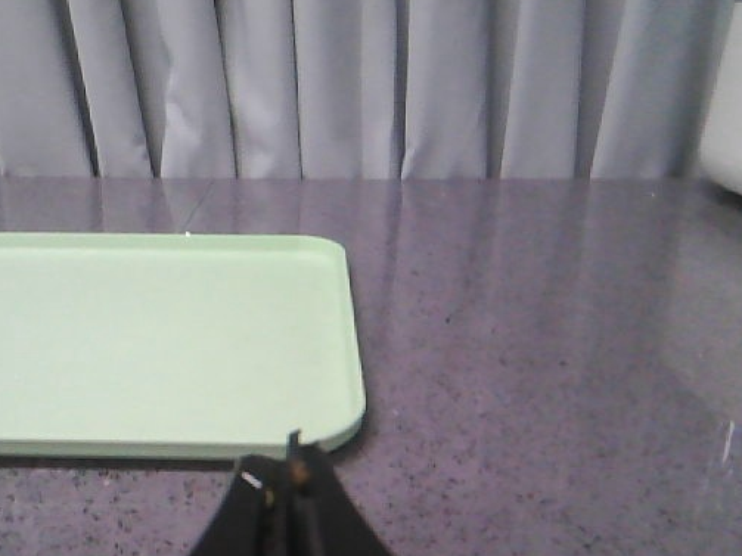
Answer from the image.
find the forward offset of the light-green tray seen at (x=84, y=341) from the fingertips along the gripper's axis
[mm]

261

Side of the light-green tray seen at (x=84, y=341) with respect to the end effector: left or right?

left

